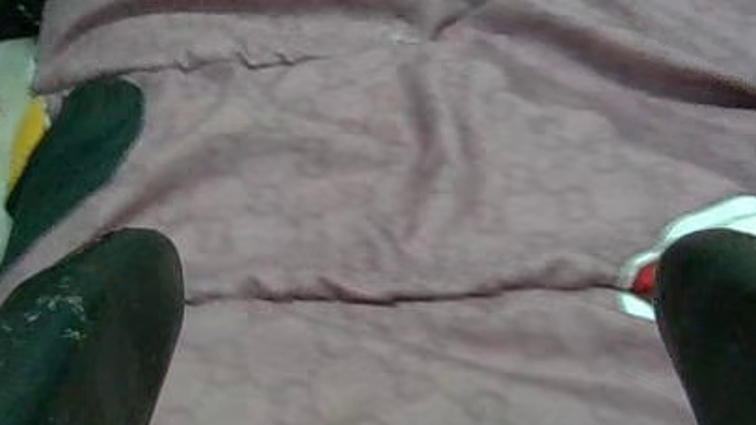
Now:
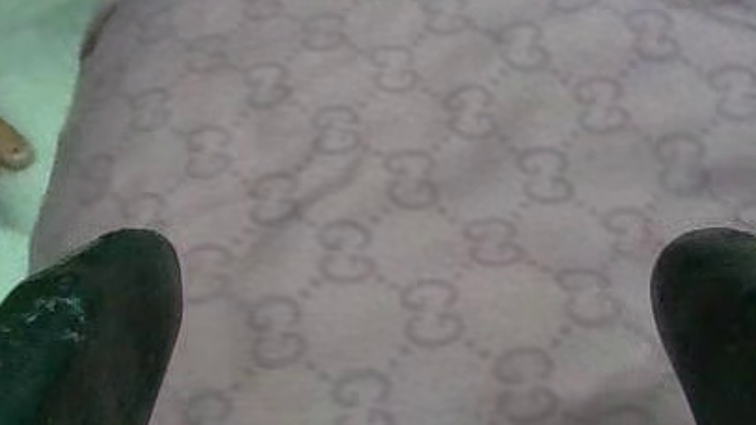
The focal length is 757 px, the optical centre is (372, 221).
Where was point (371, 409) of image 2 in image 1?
out of view
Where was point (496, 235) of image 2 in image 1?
out of view
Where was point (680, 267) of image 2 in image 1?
on the gripper
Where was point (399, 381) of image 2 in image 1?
out of view
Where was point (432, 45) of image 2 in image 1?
out of view
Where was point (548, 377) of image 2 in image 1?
out of view
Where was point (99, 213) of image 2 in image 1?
out of view
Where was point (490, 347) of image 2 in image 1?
out of view
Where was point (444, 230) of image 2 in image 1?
out of view
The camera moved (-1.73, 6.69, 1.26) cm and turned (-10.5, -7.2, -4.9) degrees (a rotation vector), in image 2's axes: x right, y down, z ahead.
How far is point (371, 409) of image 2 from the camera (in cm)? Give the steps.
Same point in image 1: out of view, so can't triangulate
Depth ~ 14.9 cm
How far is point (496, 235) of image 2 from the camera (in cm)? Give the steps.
Same point in image 1: out of view, so can't triangulate
Depth ~ 16.9 cm
